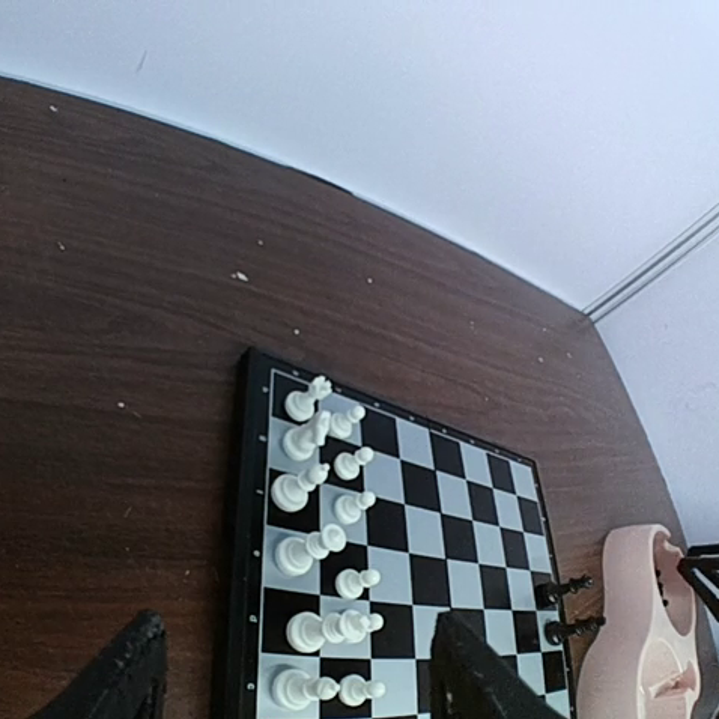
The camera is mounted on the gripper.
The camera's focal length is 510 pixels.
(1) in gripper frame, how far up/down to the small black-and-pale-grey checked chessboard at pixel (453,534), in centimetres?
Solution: Shift 13.4 centimetres down.
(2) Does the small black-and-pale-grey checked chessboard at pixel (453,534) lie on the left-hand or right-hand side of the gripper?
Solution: Looks like right.
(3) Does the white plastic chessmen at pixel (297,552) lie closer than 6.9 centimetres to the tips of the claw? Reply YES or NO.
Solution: NO
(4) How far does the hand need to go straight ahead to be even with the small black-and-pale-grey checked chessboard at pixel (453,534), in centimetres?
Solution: 17.6 centimetres or so.
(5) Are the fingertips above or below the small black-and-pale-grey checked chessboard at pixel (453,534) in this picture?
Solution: The fingertips appear below the small black-and-pale-grey checked chessboard at pixel (453,534) in the picture.
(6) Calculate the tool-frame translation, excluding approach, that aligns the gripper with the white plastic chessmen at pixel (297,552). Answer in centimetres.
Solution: Shift 0.1 centimetres left and 8.8 centimetres down.
